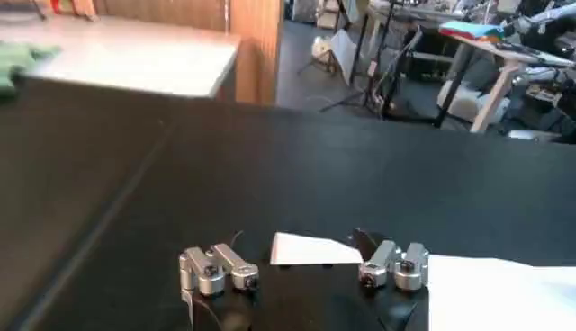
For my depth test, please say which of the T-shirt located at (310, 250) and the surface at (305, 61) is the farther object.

surface at (305, 61)

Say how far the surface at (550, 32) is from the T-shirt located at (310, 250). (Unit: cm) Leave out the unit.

309.8

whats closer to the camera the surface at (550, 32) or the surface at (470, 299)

surface at (470, 299)

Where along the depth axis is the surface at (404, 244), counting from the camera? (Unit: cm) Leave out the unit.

32.8

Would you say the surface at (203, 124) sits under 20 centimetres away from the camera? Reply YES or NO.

NO

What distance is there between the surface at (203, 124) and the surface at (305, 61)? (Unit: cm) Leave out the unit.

362.6

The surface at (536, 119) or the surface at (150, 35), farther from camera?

surface at (536, 119)

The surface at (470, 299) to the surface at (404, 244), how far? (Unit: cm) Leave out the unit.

7.7

